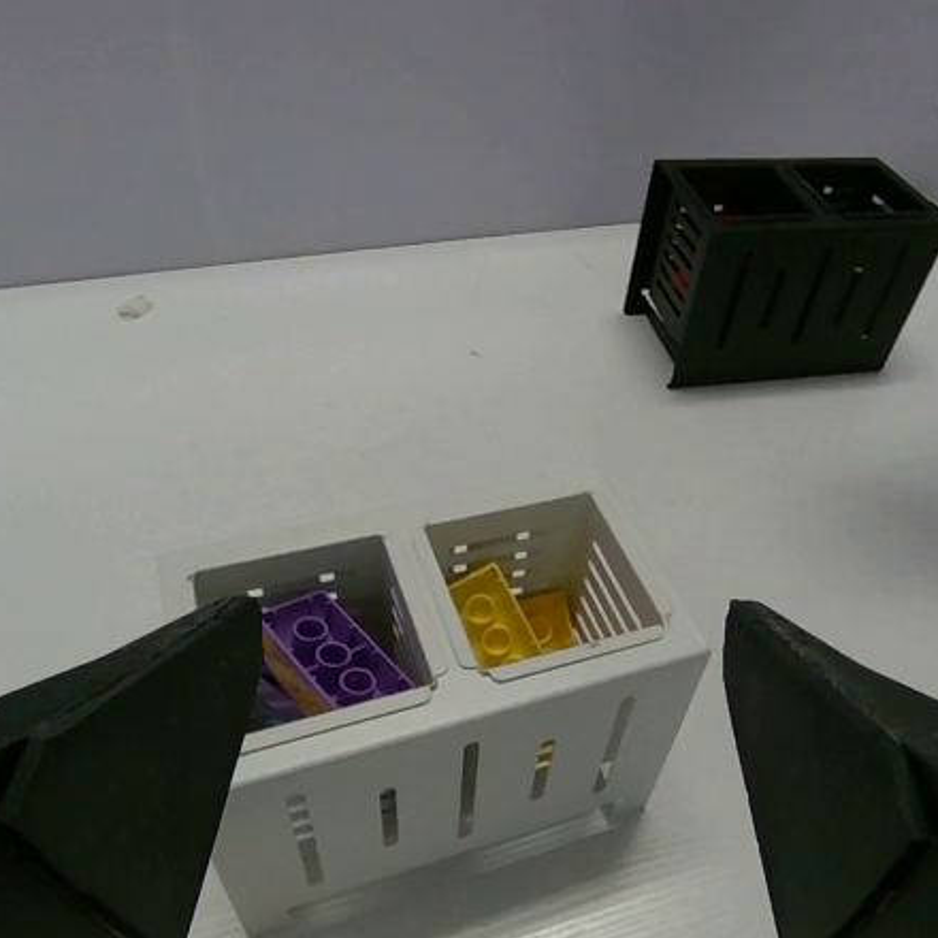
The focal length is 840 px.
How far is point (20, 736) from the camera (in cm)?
8.3
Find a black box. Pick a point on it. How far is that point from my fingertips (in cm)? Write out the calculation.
Where the fingertips would meet: pixel (488, 614), depth ≈ 14.9 cm
Black box: pixel (779, 267), depth ≈ 57.4 cm
Forward = object depth - fingertip depth = 57.4 - 14.9 = 42.5 cm
Right of the fingertips ≈ 18.4 cm
Down from the fingertips ≈ -19.0 cm
Total distance = √(forward² + right² + down²) = √(42.5² + 18.4² + (-19.0)²) = 50.1 cm
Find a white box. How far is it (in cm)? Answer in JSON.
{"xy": [361, 794], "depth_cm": 29.2}
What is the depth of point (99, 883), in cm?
9.3
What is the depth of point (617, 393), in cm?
62.5
